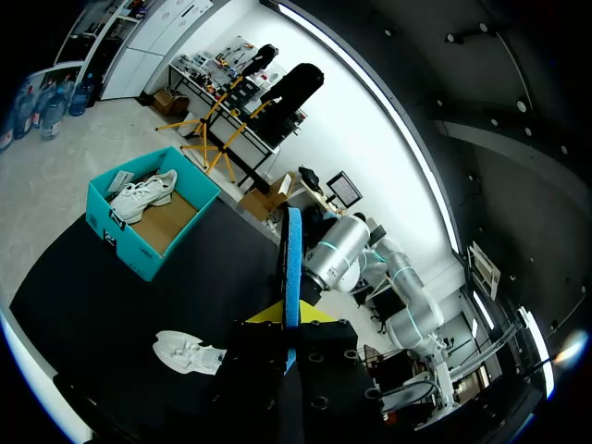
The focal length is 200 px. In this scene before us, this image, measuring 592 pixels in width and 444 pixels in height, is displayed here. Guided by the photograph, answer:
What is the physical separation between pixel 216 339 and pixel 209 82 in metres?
3.021

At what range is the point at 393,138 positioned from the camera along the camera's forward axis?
8.852ft

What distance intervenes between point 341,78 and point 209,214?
289.5 cm

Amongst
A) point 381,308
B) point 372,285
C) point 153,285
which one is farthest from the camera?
point 372,285

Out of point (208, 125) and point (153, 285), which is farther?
point (208, 125)

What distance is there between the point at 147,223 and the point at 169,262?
155mm

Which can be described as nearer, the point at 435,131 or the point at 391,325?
the point at 391,325

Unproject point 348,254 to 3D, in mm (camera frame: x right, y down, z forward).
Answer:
(125, 65, 440)

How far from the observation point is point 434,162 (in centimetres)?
246.1

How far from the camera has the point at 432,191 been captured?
9.406ft

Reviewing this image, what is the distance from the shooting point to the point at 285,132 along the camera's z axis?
243.3 centimetres

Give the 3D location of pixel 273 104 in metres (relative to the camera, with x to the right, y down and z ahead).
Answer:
(-0.267, -1.540, 2.123)

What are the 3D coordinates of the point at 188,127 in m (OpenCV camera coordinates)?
(-1.561, -1.463, 2.297)

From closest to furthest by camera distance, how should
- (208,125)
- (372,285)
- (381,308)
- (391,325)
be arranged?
(391,325), (208,125), (381,308), (372,285)

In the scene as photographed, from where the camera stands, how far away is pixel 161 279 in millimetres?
460

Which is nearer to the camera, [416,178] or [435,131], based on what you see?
[435,131]

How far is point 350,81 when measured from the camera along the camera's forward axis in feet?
7.598

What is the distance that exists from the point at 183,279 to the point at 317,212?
2.565 meters

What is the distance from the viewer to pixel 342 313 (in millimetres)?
2800

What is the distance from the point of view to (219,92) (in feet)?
6.938

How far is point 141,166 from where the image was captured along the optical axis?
491mm

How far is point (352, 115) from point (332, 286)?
2988 millimetres

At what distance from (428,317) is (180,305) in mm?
717
